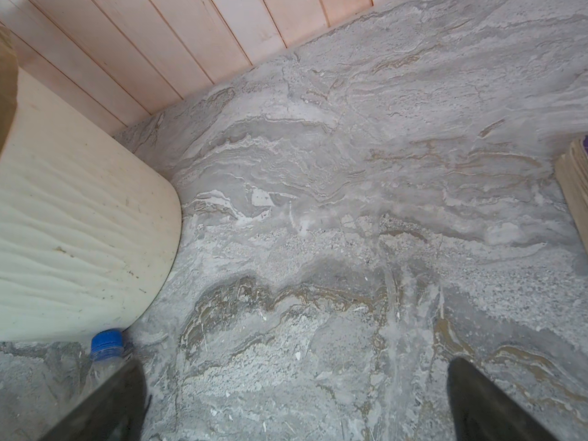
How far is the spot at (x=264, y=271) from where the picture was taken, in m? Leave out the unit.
0.316

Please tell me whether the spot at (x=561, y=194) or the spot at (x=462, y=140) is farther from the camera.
spot at (x=462, y=140)

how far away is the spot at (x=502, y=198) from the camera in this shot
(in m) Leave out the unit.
0.244

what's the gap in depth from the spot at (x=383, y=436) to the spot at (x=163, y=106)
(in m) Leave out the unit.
0.332

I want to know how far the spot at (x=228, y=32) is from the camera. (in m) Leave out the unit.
0.446

